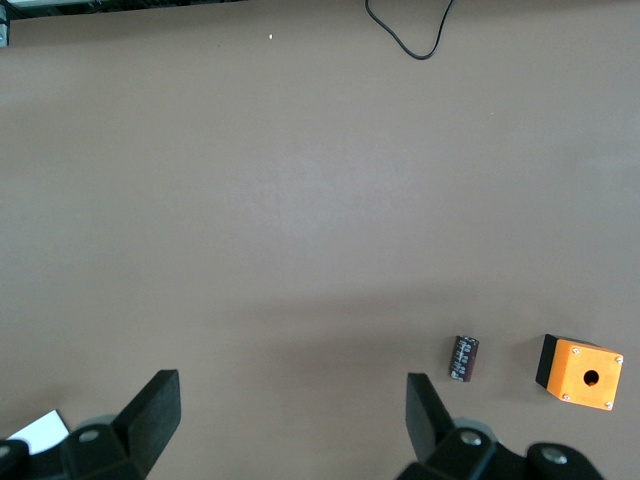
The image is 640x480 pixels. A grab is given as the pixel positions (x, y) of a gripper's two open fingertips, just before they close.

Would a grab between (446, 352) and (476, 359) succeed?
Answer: Yes

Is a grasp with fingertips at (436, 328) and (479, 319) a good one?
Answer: No

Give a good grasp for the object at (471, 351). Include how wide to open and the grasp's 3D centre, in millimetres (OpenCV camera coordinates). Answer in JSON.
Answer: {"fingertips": [[455, 384], [473, 328]], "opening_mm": 90, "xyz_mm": [213, 173, 576]}

